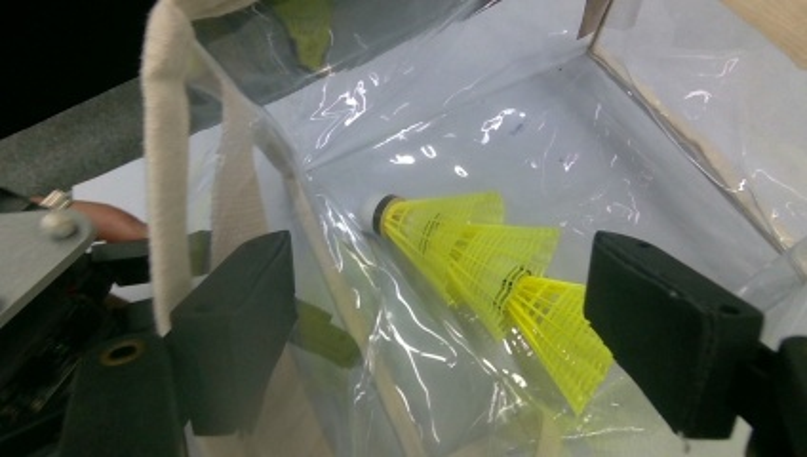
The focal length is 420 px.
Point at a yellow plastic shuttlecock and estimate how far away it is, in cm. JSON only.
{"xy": [472, 256], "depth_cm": 21.4}
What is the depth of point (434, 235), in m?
0.224
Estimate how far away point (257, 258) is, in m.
0.086
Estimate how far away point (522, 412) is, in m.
0.207
